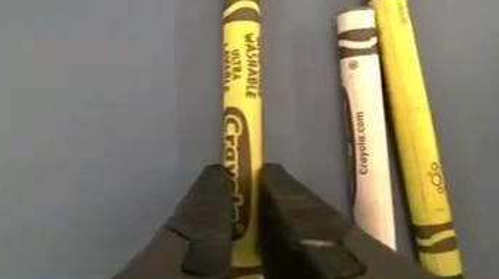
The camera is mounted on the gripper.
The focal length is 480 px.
Operator: Would the white crayon near x=363, y=132 have to move leftward in the picture to reach its centre?
Robot: Yes
Operator: Coming at the white crayon near x=363, y=132 from the side opposite the thin yellow-green crayon near x=239, y=86: is that the right or left in the camera image?
Robot: Right
